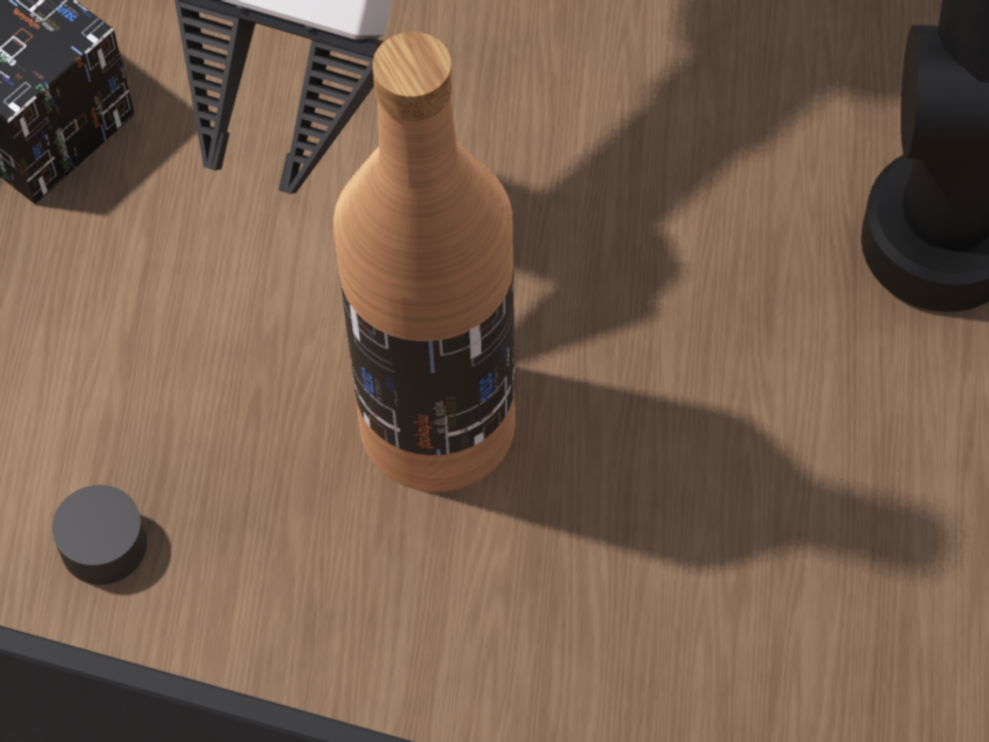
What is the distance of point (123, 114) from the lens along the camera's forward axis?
131.0 centimetres

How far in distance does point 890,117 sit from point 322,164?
0.971 ft

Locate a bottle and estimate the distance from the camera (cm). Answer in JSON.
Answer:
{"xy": [427, 283], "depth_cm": 104.6}

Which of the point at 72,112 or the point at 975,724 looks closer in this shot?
the point at 975,724

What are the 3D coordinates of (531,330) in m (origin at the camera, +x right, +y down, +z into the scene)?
(0.018, -0.020, 1.256)

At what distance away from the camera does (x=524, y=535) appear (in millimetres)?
1204

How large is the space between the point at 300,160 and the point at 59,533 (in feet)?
0.698

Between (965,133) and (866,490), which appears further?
(866,490)

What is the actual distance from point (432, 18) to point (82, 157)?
7.88 inches

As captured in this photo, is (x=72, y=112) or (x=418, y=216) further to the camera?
(x=72, y=112)

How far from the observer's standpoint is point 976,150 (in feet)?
3.751

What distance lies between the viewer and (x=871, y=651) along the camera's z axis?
1.173m

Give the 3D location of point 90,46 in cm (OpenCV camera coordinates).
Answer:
(-20.0, -16.0, 124.7)

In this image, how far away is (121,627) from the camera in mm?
1184

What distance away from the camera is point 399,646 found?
3.863 ft

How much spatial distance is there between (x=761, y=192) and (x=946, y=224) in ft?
0.372

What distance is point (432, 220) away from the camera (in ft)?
3.370

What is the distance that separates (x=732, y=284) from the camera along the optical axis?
1.267 m
